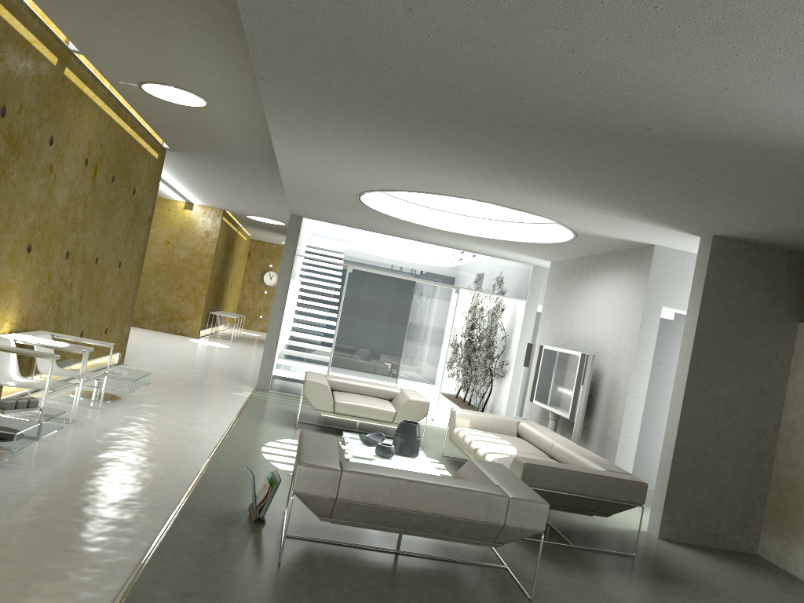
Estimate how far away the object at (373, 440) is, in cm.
667.9
